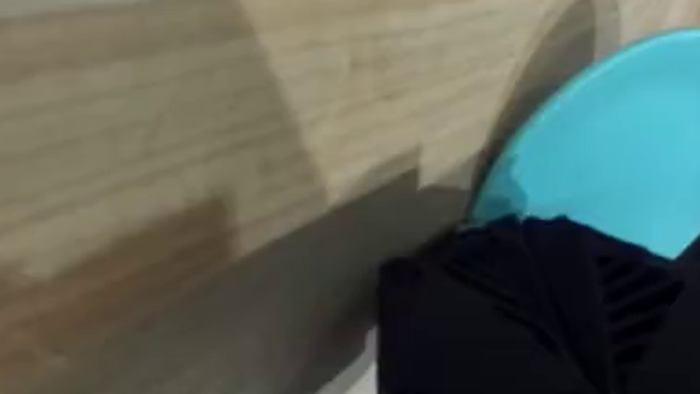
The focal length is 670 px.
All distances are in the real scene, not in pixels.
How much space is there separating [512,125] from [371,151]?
5.9 cm

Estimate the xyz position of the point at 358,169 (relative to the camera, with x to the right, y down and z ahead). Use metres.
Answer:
(0.002, -0.006, 0.136)

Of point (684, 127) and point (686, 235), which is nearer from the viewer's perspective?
point (684, 127)

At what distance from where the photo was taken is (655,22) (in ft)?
0.889

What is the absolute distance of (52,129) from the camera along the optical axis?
7.8 cm

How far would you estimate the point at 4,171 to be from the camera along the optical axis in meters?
0.076

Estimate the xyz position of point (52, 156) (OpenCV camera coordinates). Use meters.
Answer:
(-0.035, -0.005, 0.080)

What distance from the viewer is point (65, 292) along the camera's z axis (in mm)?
90

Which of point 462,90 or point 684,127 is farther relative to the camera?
point 684,127

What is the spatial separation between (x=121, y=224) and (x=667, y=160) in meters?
0.173

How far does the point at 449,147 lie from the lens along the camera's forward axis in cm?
16.8

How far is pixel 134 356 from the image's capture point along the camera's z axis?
10.7 centimetres

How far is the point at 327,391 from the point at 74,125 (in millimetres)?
110

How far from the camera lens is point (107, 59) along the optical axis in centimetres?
8.0

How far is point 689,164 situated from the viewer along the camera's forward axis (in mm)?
208

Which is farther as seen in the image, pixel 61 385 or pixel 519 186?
pixel 519 186

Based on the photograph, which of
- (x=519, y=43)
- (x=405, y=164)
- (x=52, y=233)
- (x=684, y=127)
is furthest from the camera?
(x=684, y=127)

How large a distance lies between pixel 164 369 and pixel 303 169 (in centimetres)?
4.2

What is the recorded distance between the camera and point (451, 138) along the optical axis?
0.546ft

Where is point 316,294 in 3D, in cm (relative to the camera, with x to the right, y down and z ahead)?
(-0.7, 2.1, 14.4)

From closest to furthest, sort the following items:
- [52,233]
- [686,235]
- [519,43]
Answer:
[52,233] → [519,43] → [686,235]

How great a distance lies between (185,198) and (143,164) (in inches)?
0.43

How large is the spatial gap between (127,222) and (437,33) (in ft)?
0.250
